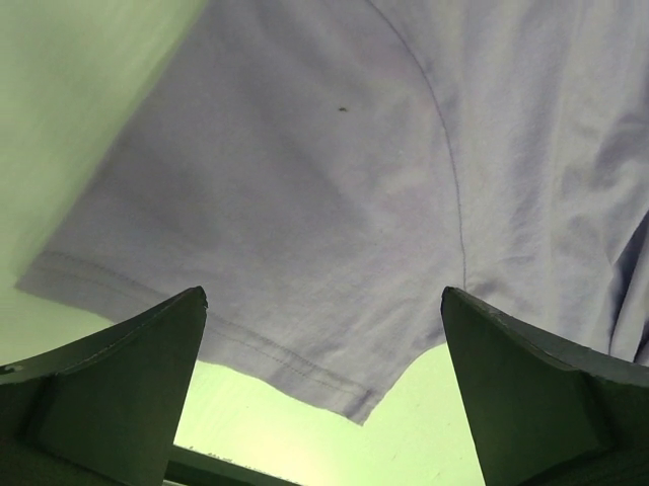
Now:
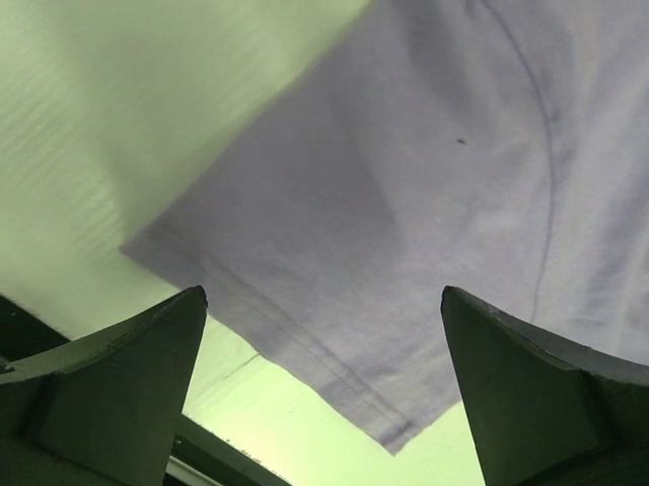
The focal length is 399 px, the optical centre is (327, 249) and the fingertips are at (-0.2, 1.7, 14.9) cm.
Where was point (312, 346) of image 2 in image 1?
[248, 339]
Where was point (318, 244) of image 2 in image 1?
[224, 239]
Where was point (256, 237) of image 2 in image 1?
[157, 245]
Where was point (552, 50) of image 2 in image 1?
[407, 1]
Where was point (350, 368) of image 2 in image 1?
[293, 351]
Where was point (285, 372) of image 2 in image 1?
[228, 370]
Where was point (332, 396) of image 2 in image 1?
[281, 382]
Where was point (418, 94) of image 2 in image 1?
[283, 71]
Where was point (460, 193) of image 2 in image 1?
[357, 160]
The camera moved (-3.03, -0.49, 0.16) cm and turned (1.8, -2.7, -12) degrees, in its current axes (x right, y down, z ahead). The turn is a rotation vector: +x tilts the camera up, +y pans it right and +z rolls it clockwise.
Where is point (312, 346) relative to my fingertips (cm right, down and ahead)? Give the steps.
Match in image 1: (248, 339)
Lens distortion: small
Without the rotation = (248, 339) rotated by (-1.8, 2.7, 12) degrees = (249, 335)
Disparity in x = 249 - 312 = -63 px
Pixels from centre = 249 - 327 = -78 px
Depth = (focal length × move right - pixels from centre × move ahead) / disparity = (399 × (-3.03) - (-78) × 0.16) / (-63) = (-1208.97 - (-12.48)) / (-63) = -1196.49 / (-63) = 19.0 cm
Right of the camera = (x - centre x) × depth / focal length = (312 - 327) × 19.0 / 399 = -0.7 cm
Down from the camera = (y - centre y) × depth / focal length = (346 - 249) × 19.0 / 399 = 4.6 cm
From the fingertips = (right, down, depth) - fingertips = (-0.7, 4.6, 19.0) - (-0.2, 1.7, 14.9) = (-0.5, 2.9, 4.1) cm
If I closed now, would that point be between the fingertips? no
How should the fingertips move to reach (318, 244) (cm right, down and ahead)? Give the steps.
Match in image 1: (224, 239)
Lens distortion: small
Without the rotation = (224, 239) rotated by (-1.8, 2.7, 12) degrees = (247, 232)
Disparity in x = 247 - 318 = -71 px
Pixels from centre = 247 - 327 = -80 px
Depth = (focal length × move right - pixels from centre × move ahead) / disparity = (399 × (-3.03) - (-80) × 0.16) / (-71) = (-1208.97 - (-12.8)) / (-71) = -1196.17 / (-71) = 16.8 cm
Right of the camera = (x - centre x) × depth / focal length = (318 - 327) × 16.8 / 399 = -0.4 cm
Down from the camera = (y - centre y) × depth / focal length = (244 - 249) × 16.8 / 399 = -0.2 cm
From the fingertips = (right, down, depth) - fingertips = (-0.4, -0.2, 16.8) - (-0.2, 1.7, 14.9) = (-0.2, -1.9, 1.9) cm
If I closed now, would that point be between the fingertips? no
